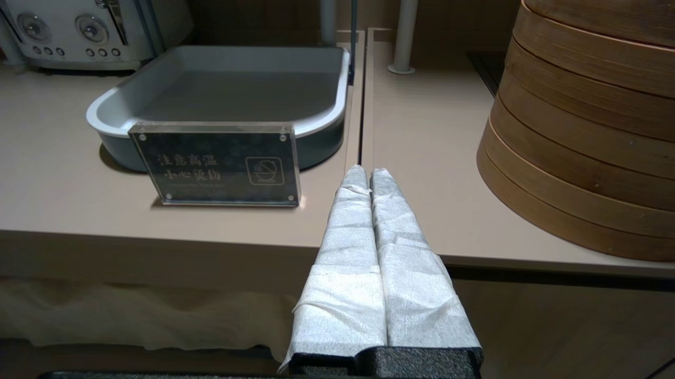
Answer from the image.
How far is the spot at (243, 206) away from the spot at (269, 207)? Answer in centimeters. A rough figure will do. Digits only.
2
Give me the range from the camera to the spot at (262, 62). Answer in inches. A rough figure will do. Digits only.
20
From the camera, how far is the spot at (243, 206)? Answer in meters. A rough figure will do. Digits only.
0.30
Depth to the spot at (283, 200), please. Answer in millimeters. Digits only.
299
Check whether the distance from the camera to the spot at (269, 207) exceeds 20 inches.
No.
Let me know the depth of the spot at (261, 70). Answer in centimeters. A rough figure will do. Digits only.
52
